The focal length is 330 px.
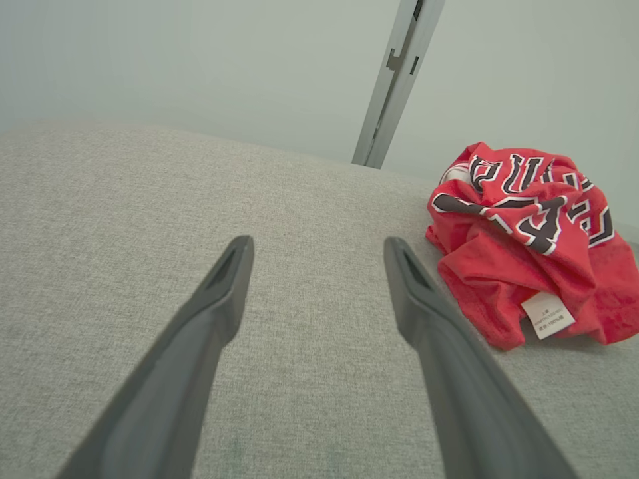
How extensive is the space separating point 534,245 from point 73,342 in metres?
0.292

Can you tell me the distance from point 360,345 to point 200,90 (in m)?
0.641

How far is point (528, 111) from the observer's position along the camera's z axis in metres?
0.736

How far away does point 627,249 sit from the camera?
0.839 feet

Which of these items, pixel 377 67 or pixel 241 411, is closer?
pixel 241 411

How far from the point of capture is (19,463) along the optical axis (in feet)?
0.439

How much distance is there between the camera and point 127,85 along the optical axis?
2.082 feet

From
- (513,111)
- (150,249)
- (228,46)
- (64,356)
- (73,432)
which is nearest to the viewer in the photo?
(73,432)

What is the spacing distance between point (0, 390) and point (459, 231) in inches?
11.98

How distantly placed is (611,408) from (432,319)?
25.4 cm

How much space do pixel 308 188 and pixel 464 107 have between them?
0.548 m

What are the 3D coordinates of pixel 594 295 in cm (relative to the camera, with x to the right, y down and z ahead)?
(21.2, 4.3, 25.0)

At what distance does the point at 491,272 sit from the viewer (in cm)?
23.3

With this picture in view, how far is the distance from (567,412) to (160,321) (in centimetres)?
27.1

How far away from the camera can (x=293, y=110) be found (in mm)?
695

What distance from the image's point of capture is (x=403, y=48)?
0.648 m

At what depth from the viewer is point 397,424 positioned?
7.32 inches

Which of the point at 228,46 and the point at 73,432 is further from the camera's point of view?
the point at 228,46

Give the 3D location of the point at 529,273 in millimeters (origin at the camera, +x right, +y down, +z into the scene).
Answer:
(147, 24, 229)

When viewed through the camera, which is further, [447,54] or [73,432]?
[447,54]

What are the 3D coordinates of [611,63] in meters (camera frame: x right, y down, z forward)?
(0.640, -0.386, 0.685)

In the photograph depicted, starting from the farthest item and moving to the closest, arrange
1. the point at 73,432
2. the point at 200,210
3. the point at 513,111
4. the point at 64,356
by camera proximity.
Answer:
the point at 513,111 > the point at 200,210 > the point at 64,356 > the point at 73,432

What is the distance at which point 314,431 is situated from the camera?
0.569ft
